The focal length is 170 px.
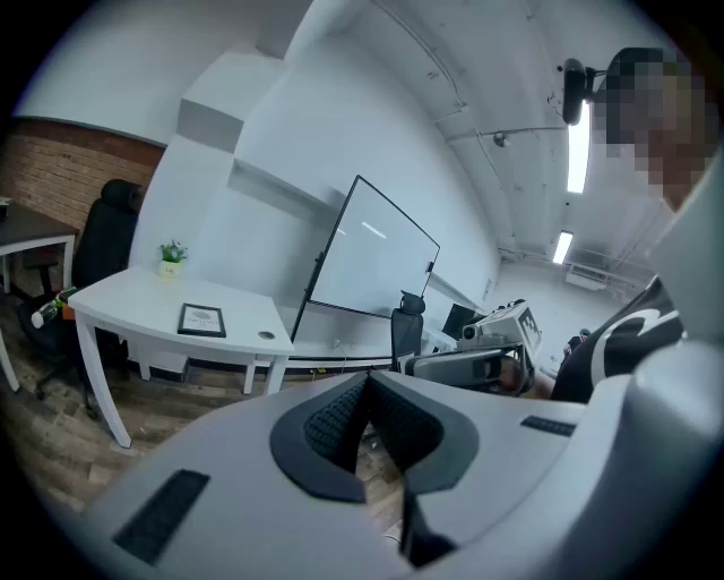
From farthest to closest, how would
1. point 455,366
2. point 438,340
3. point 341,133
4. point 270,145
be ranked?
point 438,340
point 341,133
point 270,145
point 455,366

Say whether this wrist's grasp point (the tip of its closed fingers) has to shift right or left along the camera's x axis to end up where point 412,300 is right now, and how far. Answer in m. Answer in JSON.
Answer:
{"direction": "right", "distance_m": 0.379}

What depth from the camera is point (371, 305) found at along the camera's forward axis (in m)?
1.42

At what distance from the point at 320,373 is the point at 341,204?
5.113 ft

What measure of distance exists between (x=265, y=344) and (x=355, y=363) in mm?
1398

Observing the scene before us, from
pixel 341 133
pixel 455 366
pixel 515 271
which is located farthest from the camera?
pixel 515 271

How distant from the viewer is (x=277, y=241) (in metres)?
1.13

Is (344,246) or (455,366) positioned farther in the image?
(344,246)

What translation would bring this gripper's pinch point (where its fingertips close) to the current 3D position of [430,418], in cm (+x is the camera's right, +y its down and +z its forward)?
(1.8, -0.3, -5.6)

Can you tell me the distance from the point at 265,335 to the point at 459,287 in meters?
3.06

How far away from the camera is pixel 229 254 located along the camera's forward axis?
37.56 inches

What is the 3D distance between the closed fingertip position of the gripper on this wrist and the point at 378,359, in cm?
198.6

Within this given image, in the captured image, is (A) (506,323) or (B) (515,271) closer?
(A) (506,323)

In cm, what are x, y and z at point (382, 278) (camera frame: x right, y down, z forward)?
(15.8, -8.9, 141.6)

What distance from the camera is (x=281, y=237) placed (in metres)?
1.14

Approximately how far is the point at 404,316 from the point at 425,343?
151.2cm

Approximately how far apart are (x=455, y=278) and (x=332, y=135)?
2.57 metres

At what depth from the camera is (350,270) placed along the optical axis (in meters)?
1.20

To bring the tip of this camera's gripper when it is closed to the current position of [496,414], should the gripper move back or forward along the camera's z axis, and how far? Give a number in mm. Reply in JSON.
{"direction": "back", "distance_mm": 67}

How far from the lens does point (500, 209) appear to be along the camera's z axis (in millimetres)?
2470

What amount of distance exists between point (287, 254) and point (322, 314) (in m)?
0.61

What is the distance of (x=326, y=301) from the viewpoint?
1.15 metres

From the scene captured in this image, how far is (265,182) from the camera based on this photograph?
0.96 m

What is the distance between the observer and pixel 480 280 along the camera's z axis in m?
3.48

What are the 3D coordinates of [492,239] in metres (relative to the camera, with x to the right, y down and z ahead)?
(3.109, -1.189, 3.479)

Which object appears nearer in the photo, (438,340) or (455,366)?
(455,366)

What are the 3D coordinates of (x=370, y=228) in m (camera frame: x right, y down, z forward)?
(0.047, -0.444, 1.210)
